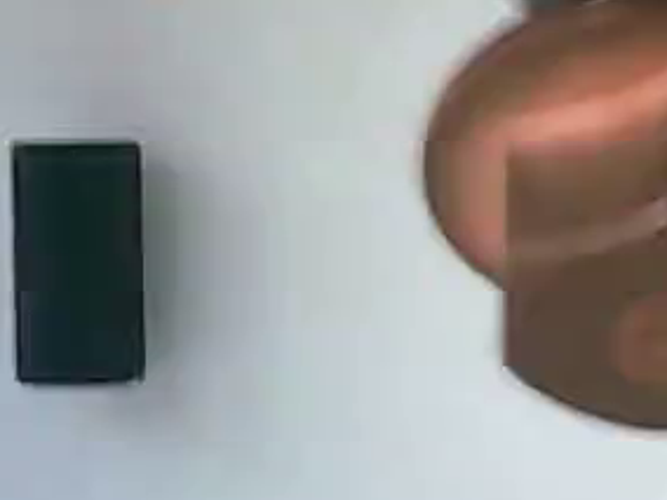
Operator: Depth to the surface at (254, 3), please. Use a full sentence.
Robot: The surface at (254, 3) sits 29.3cm from the camera.
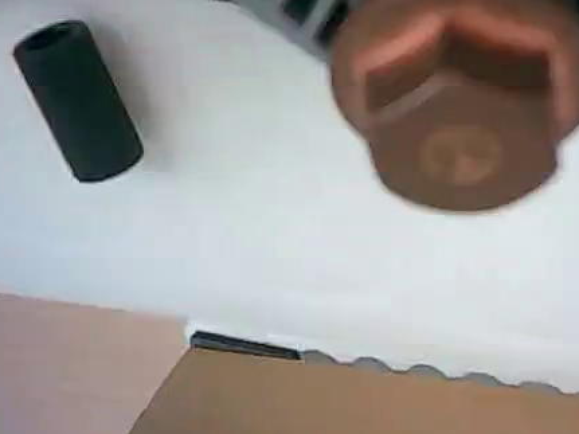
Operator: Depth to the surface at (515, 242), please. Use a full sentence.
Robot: The surface at (515, 242) sits 26.8cm from the camera.
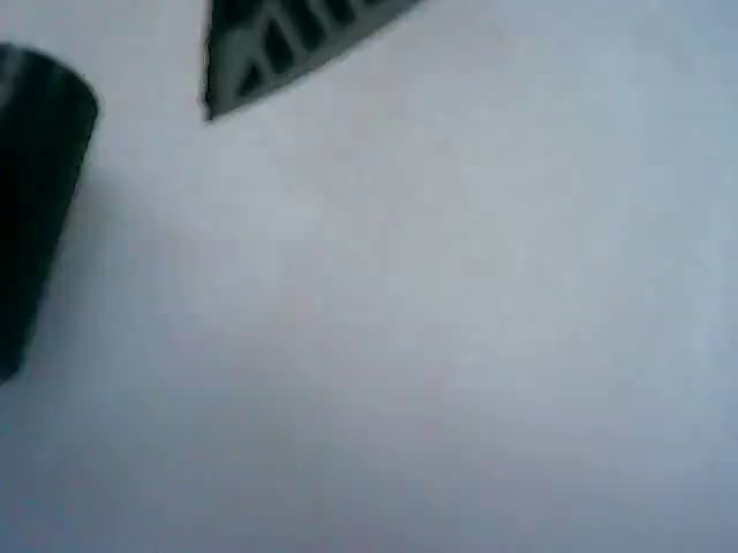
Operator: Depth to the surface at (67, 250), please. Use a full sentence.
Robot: The surface at (67, 250) sits 18.2cm from the camera.
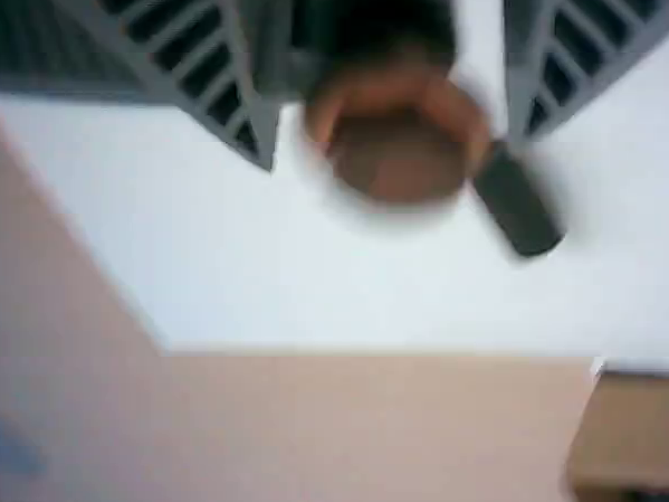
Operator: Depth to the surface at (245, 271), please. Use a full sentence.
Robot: The surface at (245, 271) sits 30.6cm from the camera.
